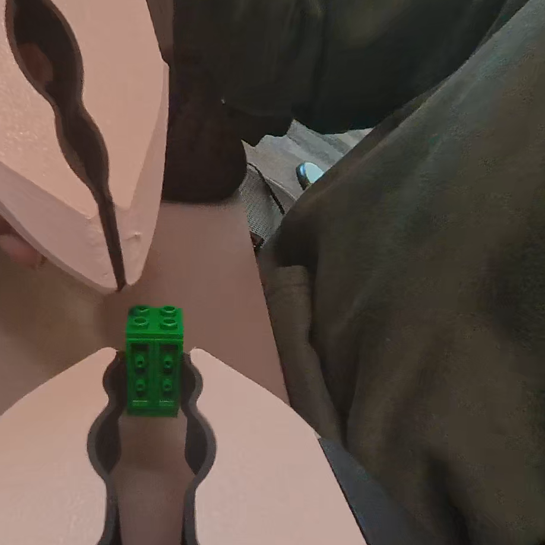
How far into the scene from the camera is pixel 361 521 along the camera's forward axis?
7.5cm

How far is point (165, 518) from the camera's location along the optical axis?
0.164 metres

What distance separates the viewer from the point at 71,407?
0.090 metres

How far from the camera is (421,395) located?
0.796 feet

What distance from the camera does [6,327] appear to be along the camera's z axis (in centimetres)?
16.1

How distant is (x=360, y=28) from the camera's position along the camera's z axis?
13.67 inches

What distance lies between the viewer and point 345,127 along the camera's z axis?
1.344ft

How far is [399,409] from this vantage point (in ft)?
0.801
